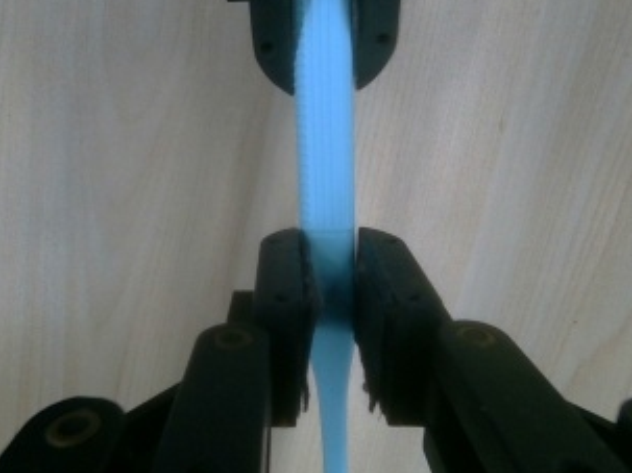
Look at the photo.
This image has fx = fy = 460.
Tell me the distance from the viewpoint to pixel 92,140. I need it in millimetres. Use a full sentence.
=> Measured from the camera, pixel 92,140 is 153 millimetres away.
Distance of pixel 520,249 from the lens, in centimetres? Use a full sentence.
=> From the lens, pixel 520,249 is about 17.2 centimetres away.
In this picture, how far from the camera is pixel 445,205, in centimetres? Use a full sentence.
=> The camera sees pixel 445,205 at a depth of 16.6 centimetres.
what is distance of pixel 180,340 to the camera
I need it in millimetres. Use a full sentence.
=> Pixel 180,340 lies at roughly 173 millimetres from the camera.
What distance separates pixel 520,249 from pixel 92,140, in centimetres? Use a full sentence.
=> The real-world distance between pixel 520,249 and pixel 92,140 is approximately 15.9 centimetres.
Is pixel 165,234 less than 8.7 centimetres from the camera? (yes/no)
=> No
